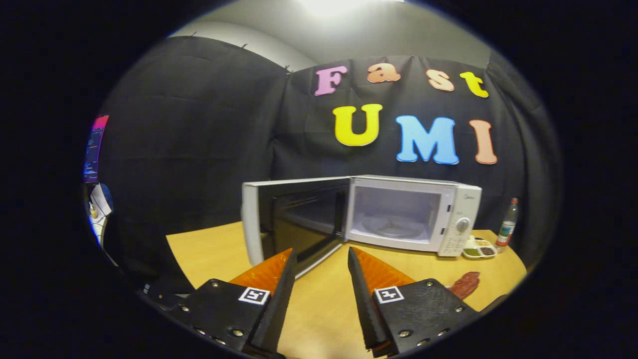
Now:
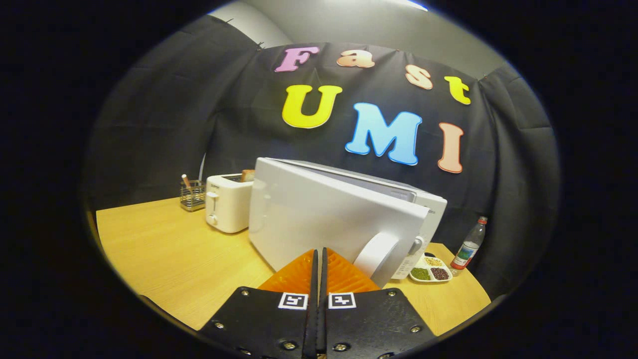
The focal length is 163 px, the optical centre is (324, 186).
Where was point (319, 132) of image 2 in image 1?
[371, 148]
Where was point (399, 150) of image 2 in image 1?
[442, 152]
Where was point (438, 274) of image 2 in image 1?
[486, 251]
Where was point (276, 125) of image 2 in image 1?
[332, 146]
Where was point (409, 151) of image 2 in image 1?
[450, 152]
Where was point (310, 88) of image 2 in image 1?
[354, 108]
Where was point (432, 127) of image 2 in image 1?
[464, 127]
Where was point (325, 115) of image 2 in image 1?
[374, 132]
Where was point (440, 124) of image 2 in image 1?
[470, 122]
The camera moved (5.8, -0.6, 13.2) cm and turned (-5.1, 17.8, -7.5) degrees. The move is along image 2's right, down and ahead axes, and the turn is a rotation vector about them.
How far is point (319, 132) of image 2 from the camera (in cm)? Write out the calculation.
Same point in image 1: (371, 148)
Lens distortion: too large to triangulate
Depth by eye ~ 75.5 cm
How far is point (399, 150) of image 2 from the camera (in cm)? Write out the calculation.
Same point in image 1: (442, 152)
Lens distortion: too large to triangulate
Depth by eye ~ 68.5 cm
